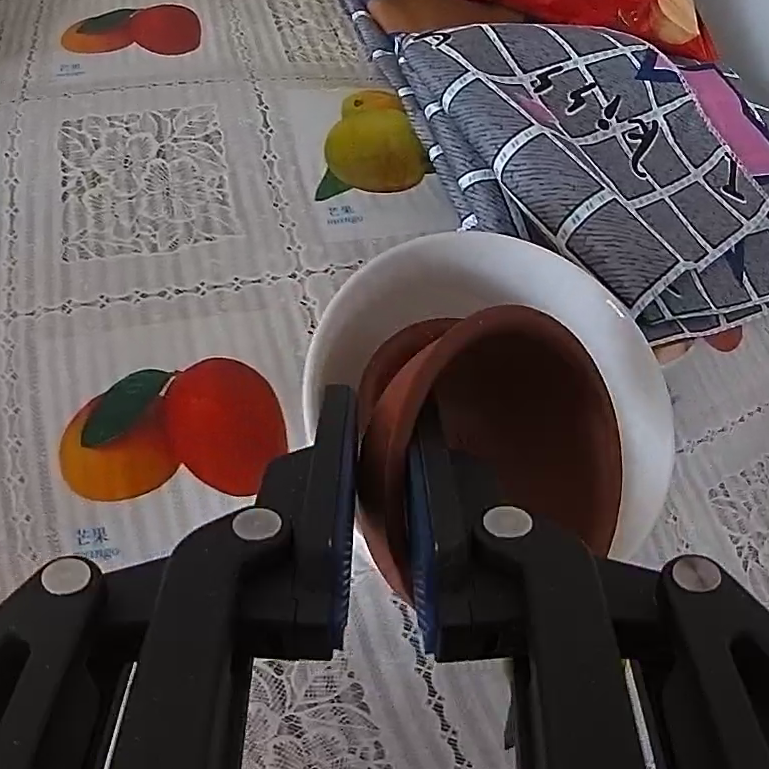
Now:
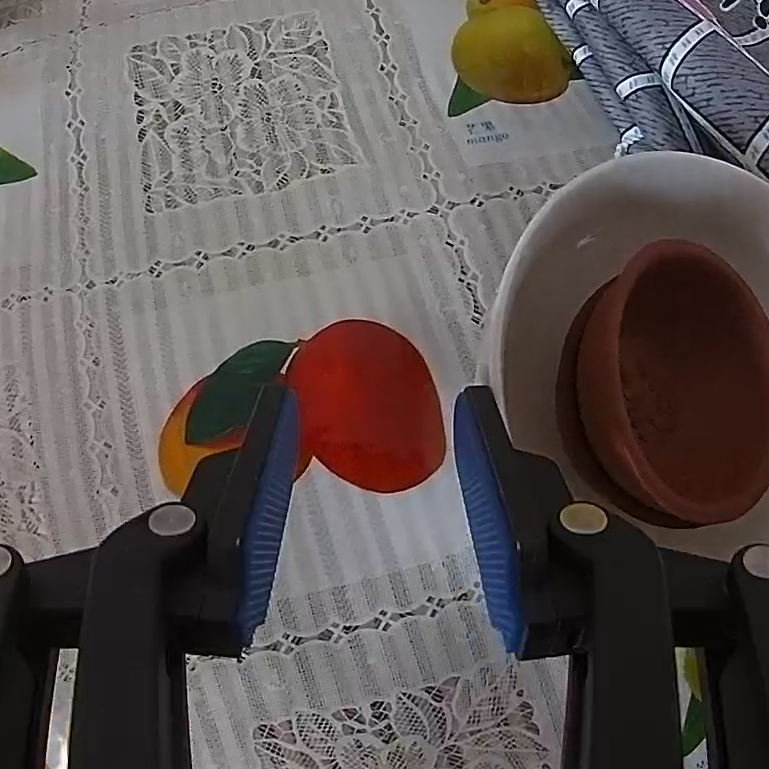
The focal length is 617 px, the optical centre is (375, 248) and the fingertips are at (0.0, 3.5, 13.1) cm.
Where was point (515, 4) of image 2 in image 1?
[385, 107]
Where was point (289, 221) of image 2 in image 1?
[176, 277]
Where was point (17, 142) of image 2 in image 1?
out of view
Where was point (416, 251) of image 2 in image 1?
[276, 307]
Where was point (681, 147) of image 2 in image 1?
[504, 230]
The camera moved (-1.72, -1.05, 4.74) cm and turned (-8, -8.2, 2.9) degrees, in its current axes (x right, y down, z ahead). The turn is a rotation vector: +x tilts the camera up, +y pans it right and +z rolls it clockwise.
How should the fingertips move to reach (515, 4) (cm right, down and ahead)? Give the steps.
Same point in image 1: (385, 107)
Lens distortion: too large to triangulate
Estimated depth ≈ 25.1 cm
Right of the camera ≈ 6.2 cm
Down from the camera ≈ -10.7 cm
Offset = (right, down, depth) - fingertips = (6.2, -10.7, 25.1) - (0.0, 3.5, 13.1) = (6.2, -14.2, 12.0) cm
If I closed now, would that point be between the fingertips? no
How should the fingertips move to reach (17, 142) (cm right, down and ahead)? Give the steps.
Same point in image 1: out of view, so can't triangulate
Estimated depth ≈ 20.7 cm
Right of the camera ≈ -13.8 cm
Down from the camera ≈ -4.1 cm
Offset = (right, down, depth) - fingertips = (-13.8, -4.1, 20.7) - (0.0, 3.5, 13.1) = (-13.8, -7.6, 7.6) cm
If I closed now, would that point be between the fingertips? no
